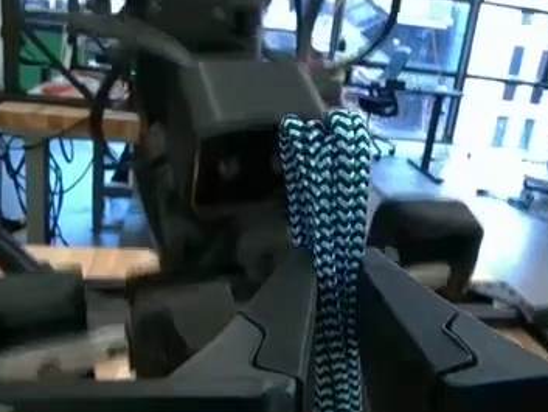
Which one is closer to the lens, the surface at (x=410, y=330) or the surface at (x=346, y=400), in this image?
The surface at (x=410, y=330)
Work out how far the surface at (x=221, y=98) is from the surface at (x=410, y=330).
0.107m
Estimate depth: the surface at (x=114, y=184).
2.793m
